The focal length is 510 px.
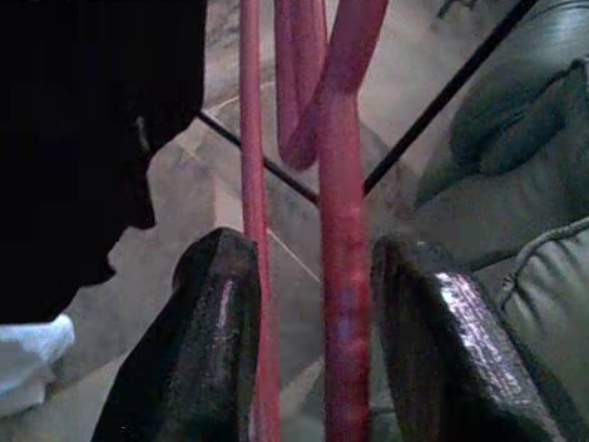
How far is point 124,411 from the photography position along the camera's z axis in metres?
0.06

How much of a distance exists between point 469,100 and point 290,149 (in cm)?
54.9

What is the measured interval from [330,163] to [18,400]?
702 mm

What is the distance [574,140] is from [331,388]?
0.38m

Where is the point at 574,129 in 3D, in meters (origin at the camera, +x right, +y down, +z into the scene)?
(0.218, -0.071, 0.403)

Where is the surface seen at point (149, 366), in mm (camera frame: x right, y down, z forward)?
(-18, 18, 64)

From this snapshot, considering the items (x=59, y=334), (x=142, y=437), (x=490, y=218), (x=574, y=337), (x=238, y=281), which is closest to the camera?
(x=142, y=437)

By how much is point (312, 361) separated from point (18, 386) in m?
0.41

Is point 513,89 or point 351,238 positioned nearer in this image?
point 351,238

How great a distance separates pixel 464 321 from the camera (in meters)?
0.07

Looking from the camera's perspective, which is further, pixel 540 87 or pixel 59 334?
pixel 59 334

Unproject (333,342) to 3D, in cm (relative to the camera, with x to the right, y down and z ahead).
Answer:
(0.7, 2.2, 9.3)

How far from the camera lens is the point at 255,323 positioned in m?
0.08

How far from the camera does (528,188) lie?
0.44 m

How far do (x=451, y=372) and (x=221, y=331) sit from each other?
0.097ft

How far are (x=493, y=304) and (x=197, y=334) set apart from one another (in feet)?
0.13

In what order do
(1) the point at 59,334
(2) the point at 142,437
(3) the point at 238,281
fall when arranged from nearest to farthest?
1. (2) the point at 142,437
2. (3) the point at 238,281
3. (1) the point at 59,334

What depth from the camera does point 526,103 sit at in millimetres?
507

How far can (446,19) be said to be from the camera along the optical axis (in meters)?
1.04

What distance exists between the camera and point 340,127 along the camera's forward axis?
10.2cm

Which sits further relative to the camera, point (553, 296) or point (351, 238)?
point (553, 296)

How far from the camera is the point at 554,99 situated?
444 mm

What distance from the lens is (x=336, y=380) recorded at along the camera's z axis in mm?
92
